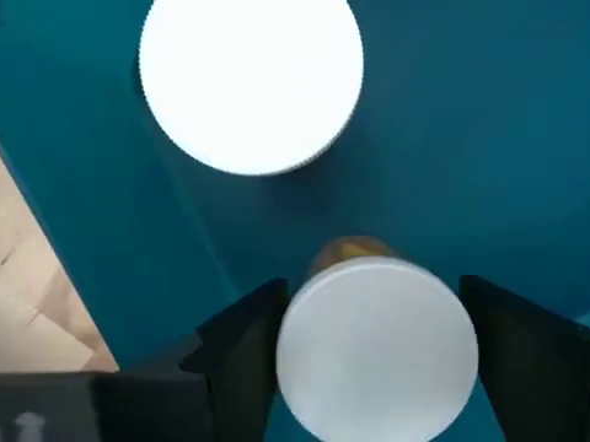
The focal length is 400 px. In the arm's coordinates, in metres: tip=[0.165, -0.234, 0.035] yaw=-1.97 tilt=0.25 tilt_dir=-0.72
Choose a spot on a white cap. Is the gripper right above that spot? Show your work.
White cap: pixel (377, 345)
Going straight down, the gripper lands at: (371, 294)
Offset right in the picture ≈ -0.002 m
Offset up in the picture ≈ -0.005 m
Picture right, in the arm's axes = (cos(yaw), sin(yaw)) = (cos(-1.97), sin(-1.97)) = (-0.389, -0.921)
Picture up, in the arm's axes = (-sin(yaw), cos(yaw)) = (0.921, -0.389)
Move = offset right × picture right + offset up × picture up = -0.002 × (-0.389, -0.921) + (-0.005) × (0.921, -0.389) = (-0.004, 0.004) m
Target = tip + move = (0.165, -0.234) + (-0.004, 0.004) = (0.161, -0.230) m
Length of the move = √((-0.004)² + 0.004²) = 0.006 m
Lined up (within 0.02 m)? 0.006 < 0.02, so yes
